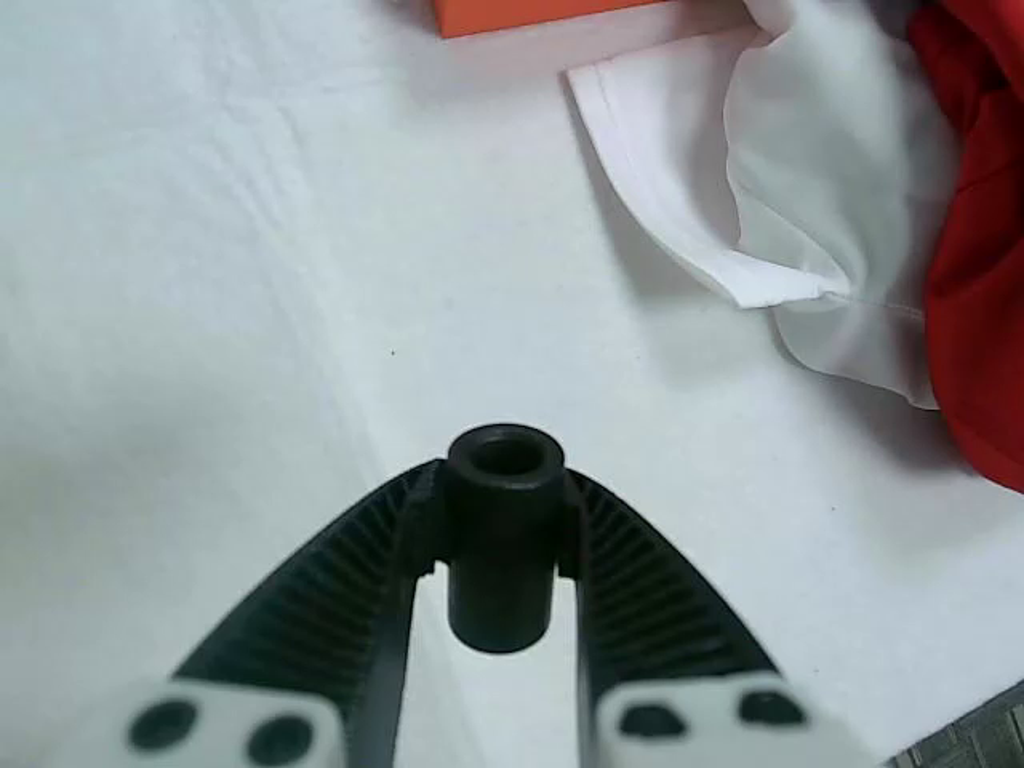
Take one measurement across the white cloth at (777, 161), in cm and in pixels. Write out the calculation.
Physical span ≈ 13.4 cm
Edges: (738, 30), (842, 375)
Apparent span = √((842 - 738)² + (375 - 30)²) = 360 px
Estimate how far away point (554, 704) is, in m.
0.24
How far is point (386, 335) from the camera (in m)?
0.24
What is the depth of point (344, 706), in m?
0.08
